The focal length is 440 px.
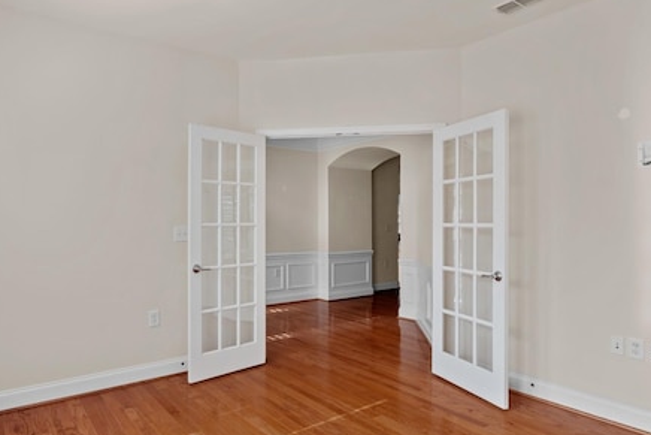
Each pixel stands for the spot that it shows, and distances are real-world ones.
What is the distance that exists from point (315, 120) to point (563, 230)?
2049 mm

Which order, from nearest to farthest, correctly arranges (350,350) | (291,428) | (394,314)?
(291,428)
(350,350)
(394,314)

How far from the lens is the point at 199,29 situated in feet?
10.5

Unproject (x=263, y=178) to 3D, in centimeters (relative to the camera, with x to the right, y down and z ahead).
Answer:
(-56, -34, 387)

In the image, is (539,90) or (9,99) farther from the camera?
(539,90)

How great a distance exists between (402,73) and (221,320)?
2.54m

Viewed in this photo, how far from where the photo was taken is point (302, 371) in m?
3.67

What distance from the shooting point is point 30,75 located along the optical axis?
2818 mm

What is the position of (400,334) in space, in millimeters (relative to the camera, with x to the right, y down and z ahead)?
(813, 1303, 5028)

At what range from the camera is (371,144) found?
6139 mm

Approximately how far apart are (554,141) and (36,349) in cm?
384

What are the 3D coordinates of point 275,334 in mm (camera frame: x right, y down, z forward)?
(-580, 1307, 4889)

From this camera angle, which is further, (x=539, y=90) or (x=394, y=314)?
(x=394, y=314)

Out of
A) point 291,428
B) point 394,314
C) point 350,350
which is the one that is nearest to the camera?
point 291,428

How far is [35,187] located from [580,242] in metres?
3.68

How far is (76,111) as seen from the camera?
3.01 m

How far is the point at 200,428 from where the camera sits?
259 cm

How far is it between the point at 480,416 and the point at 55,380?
2.88 meters

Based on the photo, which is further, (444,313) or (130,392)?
(444,313)

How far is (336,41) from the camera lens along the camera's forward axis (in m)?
3.54

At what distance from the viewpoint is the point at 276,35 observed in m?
3.37

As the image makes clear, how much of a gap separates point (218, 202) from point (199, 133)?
57cm

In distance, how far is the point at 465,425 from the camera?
280cm
